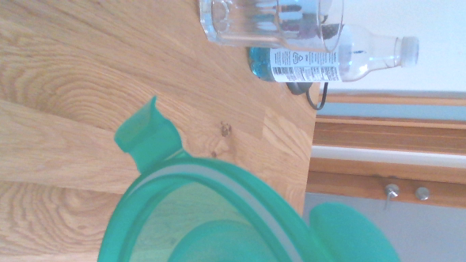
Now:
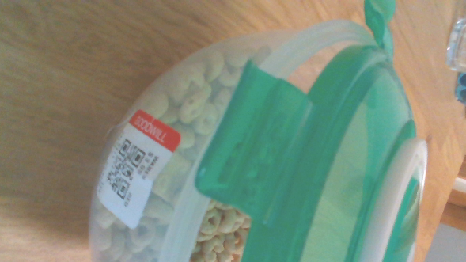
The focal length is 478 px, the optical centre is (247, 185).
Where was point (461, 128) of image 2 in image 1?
[289, 106]
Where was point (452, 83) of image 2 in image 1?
[239, 61]
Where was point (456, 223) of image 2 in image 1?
[368, 193]
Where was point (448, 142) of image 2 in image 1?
[272, 124]
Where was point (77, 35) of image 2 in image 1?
out of view
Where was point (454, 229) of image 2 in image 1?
[368, 199]
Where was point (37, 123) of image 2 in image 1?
out of view
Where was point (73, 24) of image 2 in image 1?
out of view
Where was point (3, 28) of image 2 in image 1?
out of view
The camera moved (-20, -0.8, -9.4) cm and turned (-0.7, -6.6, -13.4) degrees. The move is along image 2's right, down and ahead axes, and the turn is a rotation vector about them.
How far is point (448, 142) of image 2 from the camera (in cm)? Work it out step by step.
In image 1: (272, 124)
Lens distortion: small
Without the rotation = (272, 124) rotated by (0.7, 6.6, 13.4) degrees = (342, 131)
Shift in x = 342 - 448 = -106 px
Pixels from centre = 342 - 247 = 95 px
Depth = (focal length * move right - pixels from centre * move ahead) / shift = (478 * (-20) - 95 * (-9.4)) / (-106) = (-9560 - (-893)) / (-106) = -8667 / (-106) = 81.8 cm
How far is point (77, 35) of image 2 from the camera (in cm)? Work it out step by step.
In image 1: out of view, so can't triangulate
Depth: about 19.3 cm
